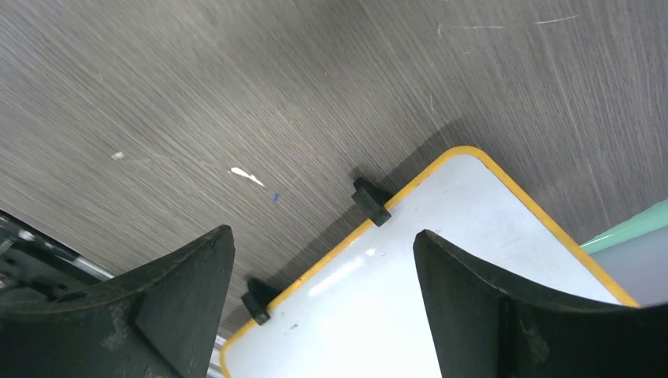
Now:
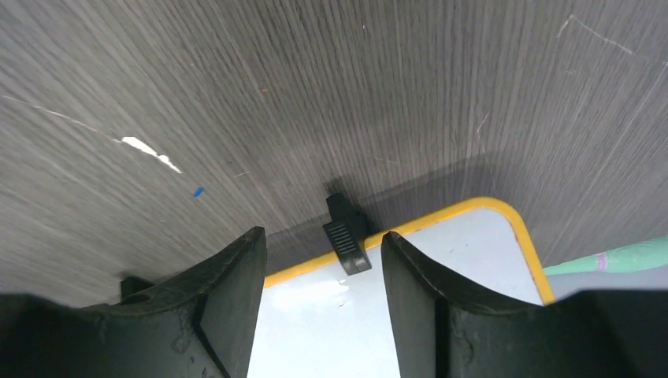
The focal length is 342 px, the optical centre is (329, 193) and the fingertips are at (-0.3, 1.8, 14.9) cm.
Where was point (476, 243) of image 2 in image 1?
[460, 181]
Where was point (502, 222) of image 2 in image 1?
[473, 159]
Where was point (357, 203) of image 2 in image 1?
[379, 185]
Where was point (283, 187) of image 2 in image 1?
[324, 182]
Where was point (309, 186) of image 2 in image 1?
[339, 178]
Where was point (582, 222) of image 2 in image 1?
[605, 162]
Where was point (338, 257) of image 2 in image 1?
[371, 220]
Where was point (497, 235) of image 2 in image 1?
[474, 172]
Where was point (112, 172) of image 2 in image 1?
[229, 192]
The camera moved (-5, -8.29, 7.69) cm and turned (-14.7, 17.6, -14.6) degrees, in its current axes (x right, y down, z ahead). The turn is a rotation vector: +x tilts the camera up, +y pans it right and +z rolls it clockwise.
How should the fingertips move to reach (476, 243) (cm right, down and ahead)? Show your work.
Same point in image 1: (460, 181)
Lens distortion: small
Without the rotation = (460, 181) rotated by (14.7, -17.6, 14.6) degrees = (362, 114)
Parallax in y = 114 - 243 = -129 px
Pixels from centre = 114 - 193 = -79 px
Depth = (focal length × move down - pixels from centre × move ahead) / parallax = (342 × (-8.29) - (-79) × 7.69) / (-129) = (-2835.18 - (-607.51)) / (-129) = -2227.67 / (-129) = 17.3 cm
Right of the camera = (x - centre x) × depth / focal length = (476 - 329) × 17.3 / 342 = 7.4 cm
Down from the camera = (y - centre y) × depth / focal length = (243 - 193) × 17.3 / 342 = 2.5 cm
Offset = (right, down, depth) - fingertips = (7.4, 2.5, 17.3) - (-0.3, 1.8, 14.9) = (7.7, 0.7, 2.4) cm
Would closing now pinch that exact spot? no
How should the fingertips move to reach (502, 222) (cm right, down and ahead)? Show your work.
Same point in image 1: (473, 159)
Lens distortion: small
Without the rotation = (473, 159) rotated by (14.7, -17.6, 14.6) degrees = (379, 97)
Parallax in y = 97 - 222 = -125 px
Pixels from centre = 97 - 193 = -96 px
Depth = (focal length × move down - pixels from centre × move ahead) / parallax = (342 × (-8.29) - (-96) × 7.69) / (-125) = (-2835.18 - (-738.24)) / (-125) = -2096.94 / (-125) = 16.8 cm
Right of the camera = (x - centre x) × depth / focal length = (502 - 329) × 16.8 / 342 = 8.5 cm
Down from the camera = (y - centre y) × depth / focal length = (222 - 193) × 16.8 / 342 = 1.4 cm
Offset = (right, down, depth) - fingertips = (8.5, 1.4, 16.8) - (-0.3, 1.8, 14.9) = (8.8, -0.4, 1.9) cm
Would closing now pinch that exact spot? no
